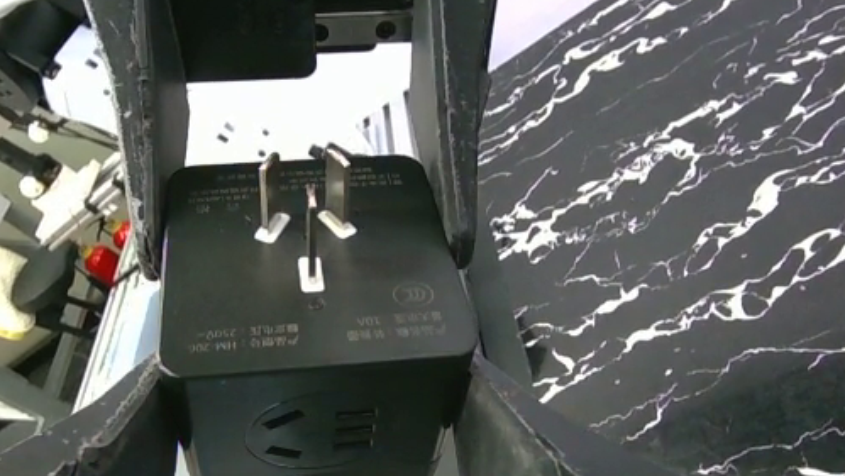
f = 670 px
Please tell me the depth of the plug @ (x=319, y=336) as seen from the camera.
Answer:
approximately 0.122m
